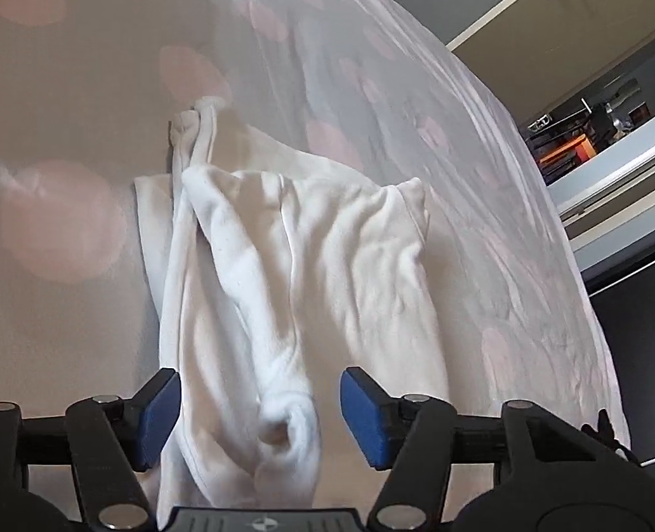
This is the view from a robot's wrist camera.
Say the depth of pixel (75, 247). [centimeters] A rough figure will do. It's about 22 centimeters away.
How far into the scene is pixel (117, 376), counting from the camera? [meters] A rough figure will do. About 0.21 meters.
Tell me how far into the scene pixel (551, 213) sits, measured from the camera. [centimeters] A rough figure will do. It's roughly 104 centimeters from the lens.
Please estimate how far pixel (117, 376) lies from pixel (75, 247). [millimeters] Estimated: 70 millimeters.
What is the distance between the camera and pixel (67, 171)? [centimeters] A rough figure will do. It's 23 centimeters away.
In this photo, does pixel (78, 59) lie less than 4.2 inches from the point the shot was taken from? No
